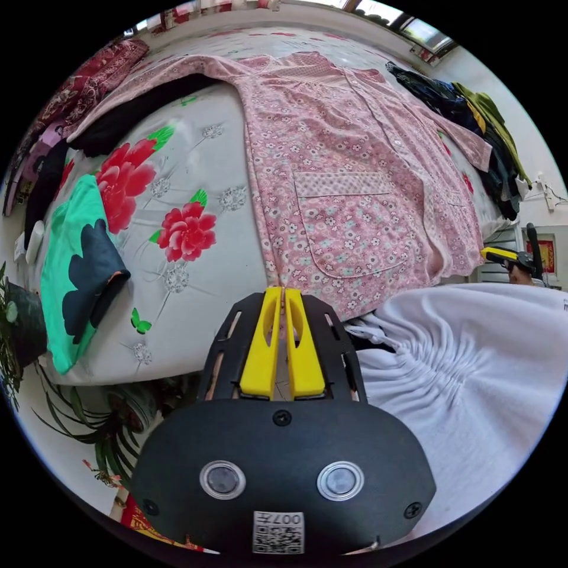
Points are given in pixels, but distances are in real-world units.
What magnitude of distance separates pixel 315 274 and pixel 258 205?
0.454 feet

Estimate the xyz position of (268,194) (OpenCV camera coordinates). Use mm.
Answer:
(-28, -149, 235)

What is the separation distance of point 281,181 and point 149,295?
0.285 metres

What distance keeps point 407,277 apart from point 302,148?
310 mm

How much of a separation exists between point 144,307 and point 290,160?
354 millimetres

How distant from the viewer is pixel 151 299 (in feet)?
0.724

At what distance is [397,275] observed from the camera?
26.1cm

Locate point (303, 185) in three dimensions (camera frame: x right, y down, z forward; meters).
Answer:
(0.028, -0.172, 0.241)

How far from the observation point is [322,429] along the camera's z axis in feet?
0.141

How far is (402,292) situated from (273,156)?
33.5 centimetres

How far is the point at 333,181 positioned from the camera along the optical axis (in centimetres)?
24.7

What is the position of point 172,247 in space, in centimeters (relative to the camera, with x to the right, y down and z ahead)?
(-18.2, -6.9, 22.3)

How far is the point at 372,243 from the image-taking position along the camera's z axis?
9.93 inches

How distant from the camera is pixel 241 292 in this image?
0.240 m

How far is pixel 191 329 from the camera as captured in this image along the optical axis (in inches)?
9.13

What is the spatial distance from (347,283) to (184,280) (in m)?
0.255

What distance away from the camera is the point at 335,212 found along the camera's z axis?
246 millimetres

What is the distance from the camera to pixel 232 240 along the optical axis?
0.771 ft
